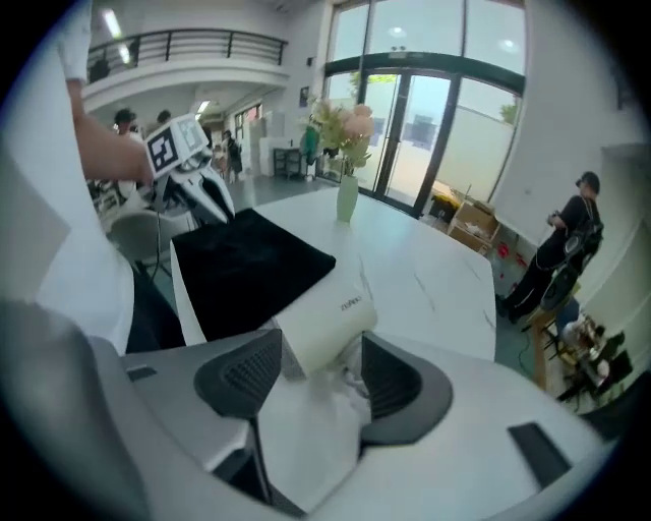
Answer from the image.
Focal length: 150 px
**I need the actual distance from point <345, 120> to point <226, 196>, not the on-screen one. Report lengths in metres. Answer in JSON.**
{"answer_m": 0.308}

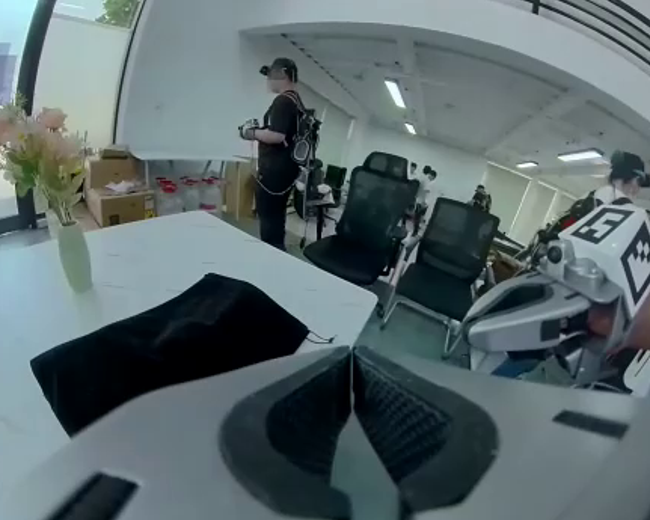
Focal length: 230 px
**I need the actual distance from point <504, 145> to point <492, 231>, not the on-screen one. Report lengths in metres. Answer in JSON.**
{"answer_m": 3.830}

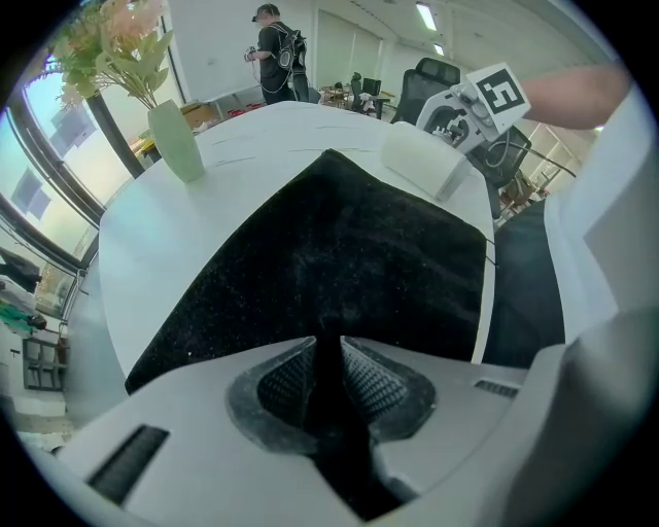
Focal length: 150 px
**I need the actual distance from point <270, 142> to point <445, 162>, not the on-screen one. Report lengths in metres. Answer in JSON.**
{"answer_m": 0.284}

